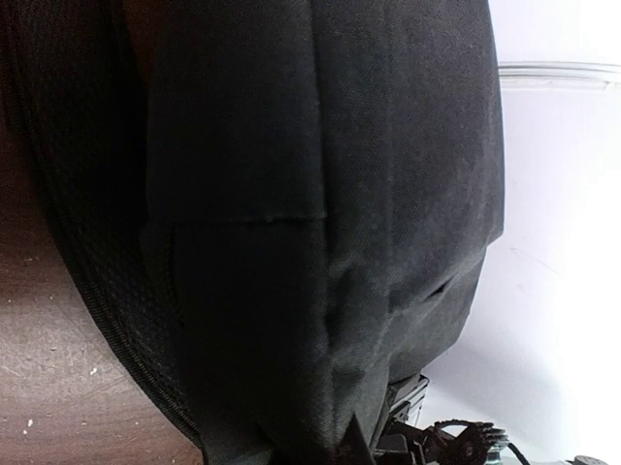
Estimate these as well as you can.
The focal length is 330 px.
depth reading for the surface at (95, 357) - 14.2 cm
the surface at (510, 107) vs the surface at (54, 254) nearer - The surface at (54, 254)
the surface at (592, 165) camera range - 48.8 cm
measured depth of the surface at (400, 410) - 50.1 cm
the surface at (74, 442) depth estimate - 12.7 cm
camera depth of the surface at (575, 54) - 47.0 cm
